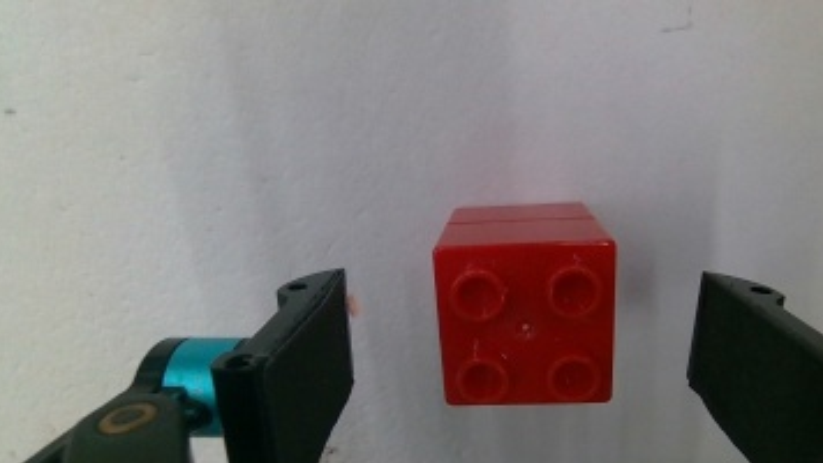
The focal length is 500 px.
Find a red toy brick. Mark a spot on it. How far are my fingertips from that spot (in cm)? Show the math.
Where the fingertips would meet: pixel (514, 311), depth ≈ 11.4 cm
Red toy brick: pixel (525, 306), depth ≈ 8.4 cm
Ahead = object depth − fingertip depth = 8.4 − 11.4 = -3.0 cm
Right of the fingertips ≈ -0.1 cm
Down from the fingertips ≈ -0.3 cm
Total distance = √(ahead² + right² + down²) = √((-3.0)² + (-0.1)² + (-0.3)²) = 3.0 cm
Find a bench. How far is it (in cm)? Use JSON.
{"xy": [468, 105], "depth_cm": 11.7}
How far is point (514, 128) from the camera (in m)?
0.117
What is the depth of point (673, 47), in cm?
11.0
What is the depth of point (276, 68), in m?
0.117
